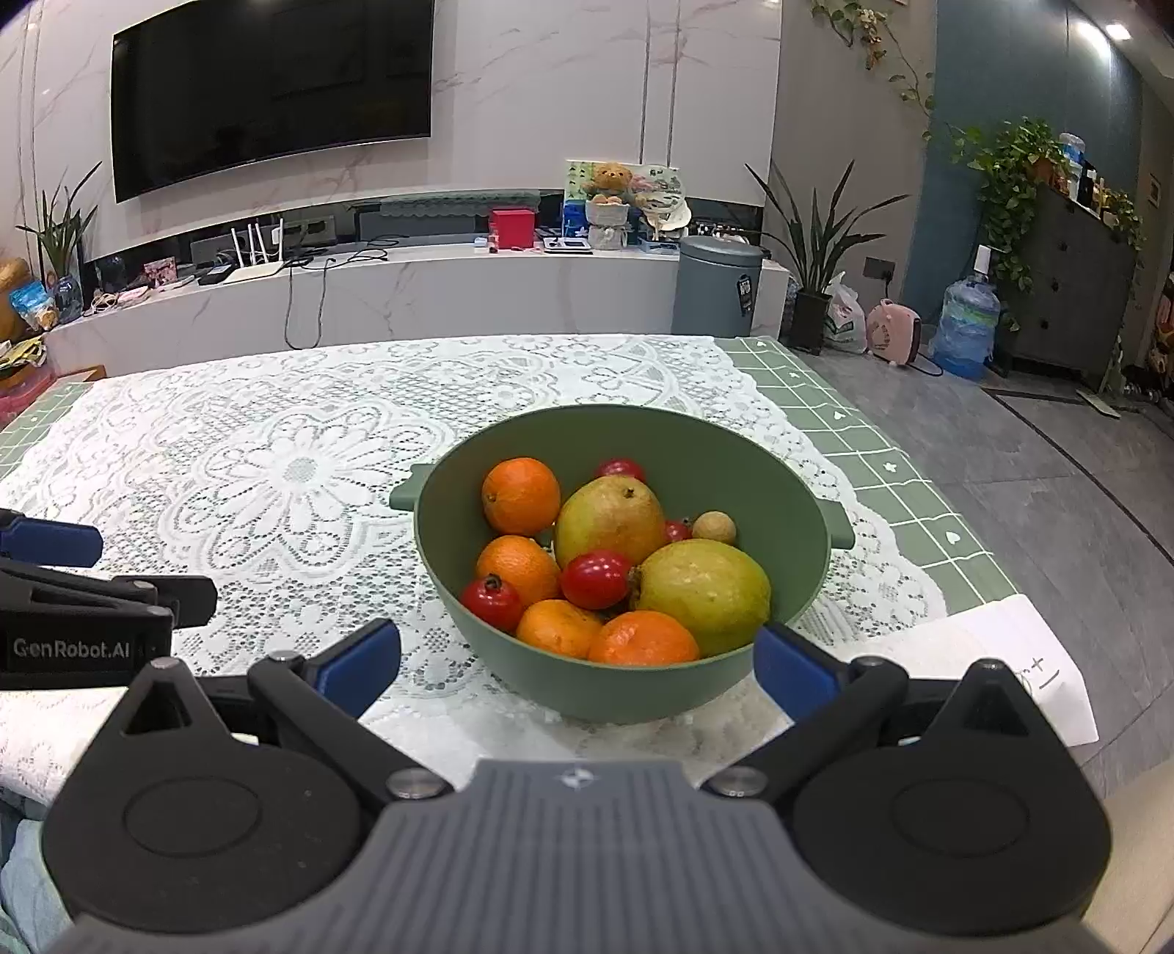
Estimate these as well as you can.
Query: Suppose the television doesn't move. Would the orange at (519, 492) have to travel farther from the camera or closer to the camera to reach it?
Result: Farther
Query: what sideways direction should the television move in to be centred in the image horizontally?
Result: Right
Query: With the gripper camera view in mind, would the orange at (519, 492) be narrower than 6 cm?
Result: Yep
Query: Please state how far the orange at (519, 492) has to travel left/right, up/down and forward/back, in directions relative to the camera, to get to the bowl at (698, 465). Roughly is fine.
Result: 10 cm right, then 2 cm up, then 4 cm forward
Query: Answer farther or closer: relative to the camera, which way must the large yellow fruit at (617, 514) move to reach the television?
Result: Farther
Query: In comparison with the television, is the large yellow fruit at (617, 514) positioned left or right in the photo?
Result: Right
Query: Relative to the photo, should the large yellow fruit at (617, 514) be pushed down or up so it arrives at the television?
Result: Up
